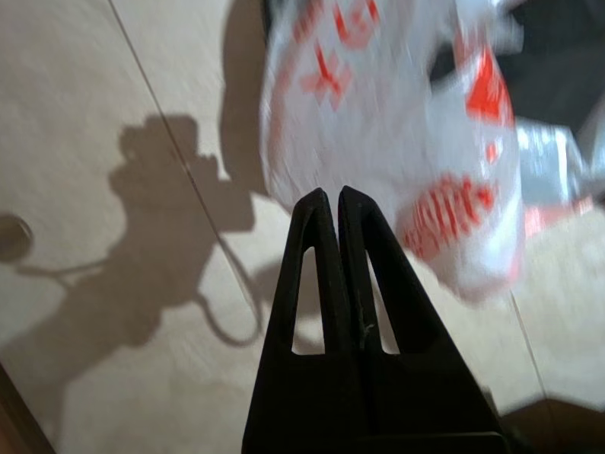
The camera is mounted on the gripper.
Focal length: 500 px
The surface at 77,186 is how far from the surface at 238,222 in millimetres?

185

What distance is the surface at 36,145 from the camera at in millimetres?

537

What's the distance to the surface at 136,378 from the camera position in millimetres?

599

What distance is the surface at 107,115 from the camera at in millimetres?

539

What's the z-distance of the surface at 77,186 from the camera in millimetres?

550

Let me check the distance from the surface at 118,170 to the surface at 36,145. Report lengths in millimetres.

92

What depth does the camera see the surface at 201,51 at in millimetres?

537

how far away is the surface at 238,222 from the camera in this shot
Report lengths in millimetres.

575

